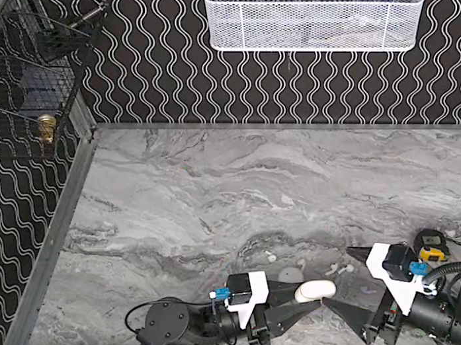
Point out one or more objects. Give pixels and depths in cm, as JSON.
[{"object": "brass object in basket", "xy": [45, 121], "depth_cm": 83.9}, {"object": "yellow black tape measure", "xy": [432, 245], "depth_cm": 99.7}]
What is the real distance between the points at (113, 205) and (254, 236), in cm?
32.2
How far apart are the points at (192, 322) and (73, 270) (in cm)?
48.4
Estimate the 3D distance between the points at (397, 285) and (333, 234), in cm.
49.0
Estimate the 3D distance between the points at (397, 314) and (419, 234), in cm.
46.2
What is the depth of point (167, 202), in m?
1.090
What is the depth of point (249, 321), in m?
0.643
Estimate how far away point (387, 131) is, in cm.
122.4
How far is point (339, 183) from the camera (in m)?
1.126
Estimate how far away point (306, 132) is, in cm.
121.7
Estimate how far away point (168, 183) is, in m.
1.122
